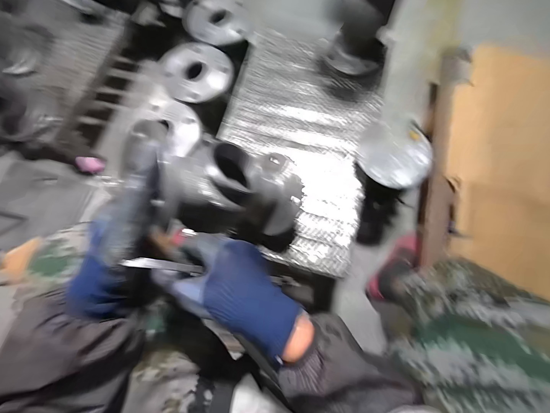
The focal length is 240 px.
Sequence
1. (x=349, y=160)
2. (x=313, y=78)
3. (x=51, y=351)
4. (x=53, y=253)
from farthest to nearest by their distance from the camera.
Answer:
(x=313, y=78) → (x=349, y=160) → (x=53, y=253) → (x=51, y=351)

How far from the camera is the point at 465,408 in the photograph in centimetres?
27.4

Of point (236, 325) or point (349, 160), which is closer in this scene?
point (236, 325)

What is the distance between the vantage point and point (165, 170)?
0.267 meters

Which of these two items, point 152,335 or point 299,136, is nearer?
point 152,335

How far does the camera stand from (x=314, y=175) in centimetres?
60.1

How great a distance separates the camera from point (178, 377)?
311 mm

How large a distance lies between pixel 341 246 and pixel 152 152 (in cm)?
42.4

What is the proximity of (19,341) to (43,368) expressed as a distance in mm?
33

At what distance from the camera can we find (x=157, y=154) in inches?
10.42

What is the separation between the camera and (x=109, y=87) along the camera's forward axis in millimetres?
904

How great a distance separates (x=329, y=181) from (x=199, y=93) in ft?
1.259

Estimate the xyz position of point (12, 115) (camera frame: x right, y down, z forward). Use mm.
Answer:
(-722, -249, 655)

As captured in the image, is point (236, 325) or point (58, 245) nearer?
point (236, 325)

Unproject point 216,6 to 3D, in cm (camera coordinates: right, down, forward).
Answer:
(-15.9, -54.5, 64.8)

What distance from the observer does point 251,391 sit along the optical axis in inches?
12.33

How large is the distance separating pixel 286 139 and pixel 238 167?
0.861ft

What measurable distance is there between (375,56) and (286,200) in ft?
1.628

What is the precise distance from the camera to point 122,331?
24.1 centimetres

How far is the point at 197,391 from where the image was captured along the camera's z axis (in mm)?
323

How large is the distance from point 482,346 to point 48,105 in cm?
109.7

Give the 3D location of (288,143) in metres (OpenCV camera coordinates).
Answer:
(0.035, -0.165, 0.619)

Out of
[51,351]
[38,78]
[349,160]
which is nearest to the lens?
[51,351]
